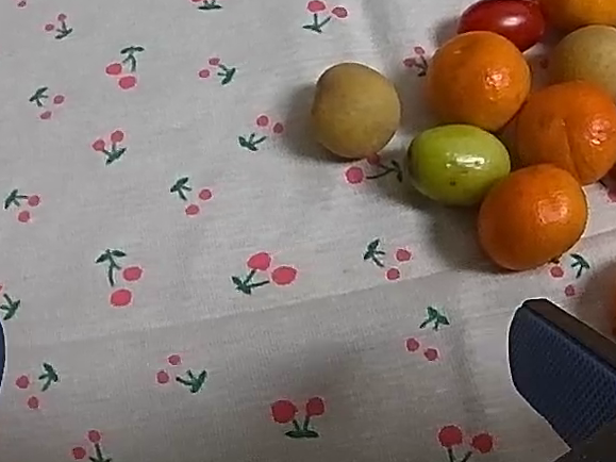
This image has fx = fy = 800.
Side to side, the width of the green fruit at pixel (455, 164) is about 3.0 cm.
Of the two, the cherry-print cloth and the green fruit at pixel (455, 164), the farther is the cherry-print cloth.
